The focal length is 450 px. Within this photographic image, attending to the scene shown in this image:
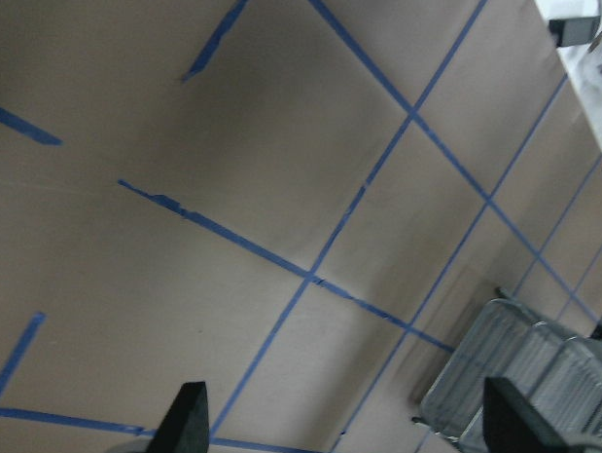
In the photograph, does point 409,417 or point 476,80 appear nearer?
point 476,80

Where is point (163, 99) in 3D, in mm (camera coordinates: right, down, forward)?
(-117, -108, 387)

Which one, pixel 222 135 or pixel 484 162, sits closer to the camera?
pixel 222 135

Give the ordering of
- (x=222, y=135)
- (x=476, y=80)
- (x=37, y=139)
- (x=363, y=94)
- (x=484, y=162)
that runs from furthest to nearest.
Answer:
1. (x=484, y=162)
2. (x=476, y=80)
3. (x=363, y=94)
4. (x=222, y=135)
5. (x=37, y=139)

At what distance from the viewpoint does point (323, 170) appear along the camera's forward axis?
49.4cm

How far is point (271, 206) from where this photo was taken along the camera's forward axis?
1.564 feet

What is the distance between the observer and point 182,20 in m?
0.372

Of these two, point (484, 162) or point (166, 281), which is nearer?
point (166, 281)

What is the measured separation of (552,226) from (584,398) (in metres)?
0.367

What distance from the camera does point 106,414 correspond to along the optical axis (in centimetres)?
46.5

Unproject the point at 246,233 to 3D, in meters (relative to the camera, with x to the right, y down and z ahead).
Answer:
(-0.057, 0.007, 0.473)

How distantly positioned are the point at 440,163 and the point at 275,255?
0.251 metres

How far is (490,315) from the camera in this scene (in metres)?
0.753

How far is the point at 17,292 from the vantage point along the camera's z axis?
15.10 inches

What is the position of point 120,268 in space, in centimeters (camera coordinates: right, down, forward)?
(-16.8, 3.9, 42.0)

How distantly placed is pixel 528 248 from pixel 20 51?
29.28 inches

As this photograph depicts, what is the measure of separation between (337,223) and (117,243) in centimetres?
24.2

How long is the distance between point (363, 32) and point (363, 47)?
0.55 inches

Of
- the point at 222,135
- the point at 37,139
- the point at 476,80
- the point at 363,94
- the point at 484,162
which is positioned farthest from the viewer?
the point at 484,162

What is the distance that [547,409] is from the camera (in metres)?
0.810

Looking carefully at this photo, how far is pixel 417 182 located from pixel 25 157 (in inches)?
16.69

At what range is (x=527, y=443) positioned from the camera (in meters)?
0.115

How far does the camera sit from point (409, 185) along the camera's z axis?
1.856 feet
